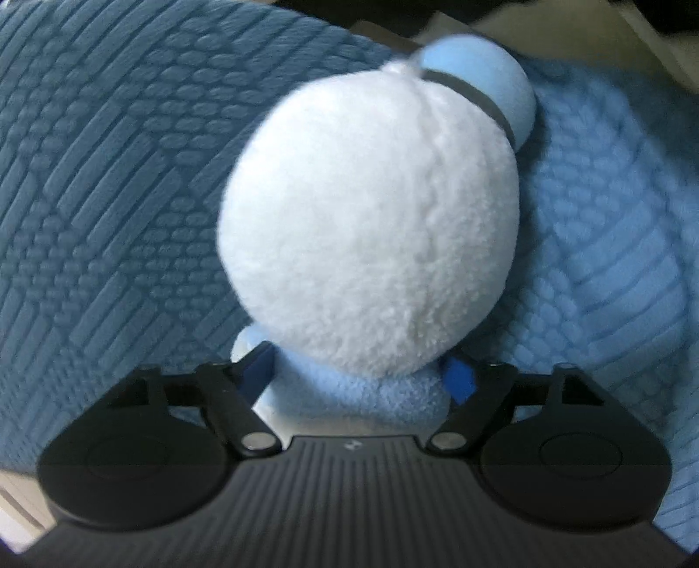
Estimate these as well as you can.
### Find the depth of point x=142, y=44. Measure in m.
Its depth is about 0.09 m.

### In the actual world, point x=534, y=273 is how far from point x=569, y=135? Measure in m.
I'd say 0.07 m.

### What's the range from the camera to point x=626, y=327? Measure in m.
I'd say 0.10 m.

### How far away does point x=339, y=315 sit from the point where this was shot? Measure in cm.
Roughly 10 cm from the viewpoint.

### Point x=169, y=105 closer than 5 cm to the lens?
No

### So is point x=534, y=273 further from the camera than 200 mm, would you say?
No

